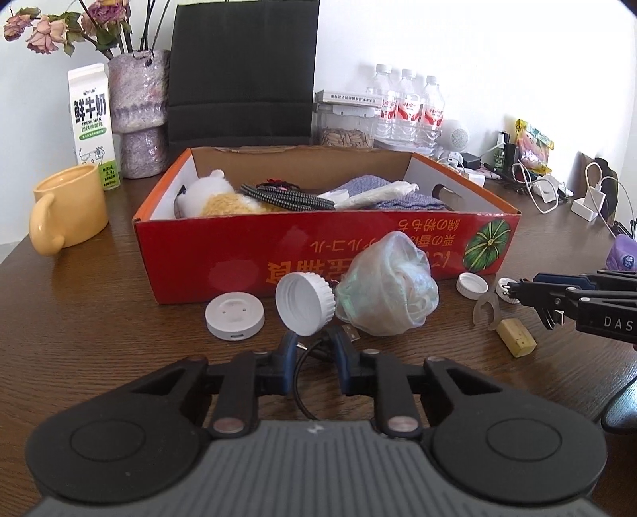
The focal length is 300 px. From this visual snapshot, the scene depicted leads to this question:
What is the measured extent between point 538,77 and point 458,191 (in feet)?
2.483

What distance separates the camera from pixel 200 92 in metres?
0.418

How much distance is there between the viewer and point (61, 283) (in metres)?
0.211

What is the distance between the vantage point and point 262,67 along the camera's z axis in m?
0.415

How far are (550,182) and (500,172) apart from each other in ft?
0.552

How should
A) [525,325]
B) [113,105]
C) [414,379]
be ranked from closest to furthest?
[414,379] < [525,325] < [113,105]

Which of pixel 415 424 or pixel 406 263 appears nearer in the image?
pixel 415 424

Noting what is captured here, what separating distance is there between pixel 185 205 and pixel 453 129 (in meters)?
0.617

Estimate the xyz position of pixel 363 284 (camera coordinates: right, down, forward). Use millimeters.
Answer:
(28, 11, 176)

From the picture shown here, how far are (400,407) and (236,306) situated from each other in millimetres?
153

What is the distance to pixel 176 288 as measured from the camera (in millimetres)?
198

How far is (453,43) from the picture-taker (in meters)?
0.520

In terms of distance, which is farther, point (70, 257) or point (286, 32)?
point (286, 32)

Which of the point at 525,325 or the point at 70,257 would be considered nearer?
the point at 525,325

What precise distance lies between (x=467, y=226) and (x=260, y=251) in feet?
0.549

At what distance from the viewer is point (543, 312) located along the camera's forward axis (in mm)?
185

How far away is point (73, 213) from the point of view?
250 millimetres

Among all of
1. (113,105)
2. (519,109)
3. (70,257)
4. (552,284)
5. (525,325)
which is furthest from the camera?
(519,109)

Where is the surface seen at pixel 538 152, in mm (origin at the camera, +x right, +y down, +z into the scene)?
(691, -352, 686)

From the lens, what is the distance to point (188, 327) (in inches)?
7.54

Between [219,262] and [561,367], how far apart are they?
10.97 inches

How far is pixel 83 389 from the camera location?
13.2cm

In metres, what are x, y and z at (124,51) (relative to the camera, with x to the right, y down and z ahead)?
(-0.331, -0.370, 0.328)
